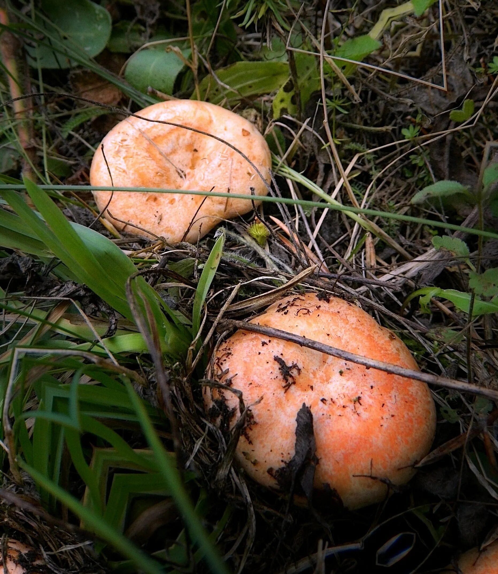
lens-to-leaf with holes seen at (244, 81) distance - 28.2 cm
the green broad leaf seen at (77, 252) camera range - 17.9 cm
measured depth of the orange mushroom cap seen at (333, 395) - 18.3 cm
nearer to lens (the point at (352, 387) / the point at (130, 72)) - the point at (352, 387)
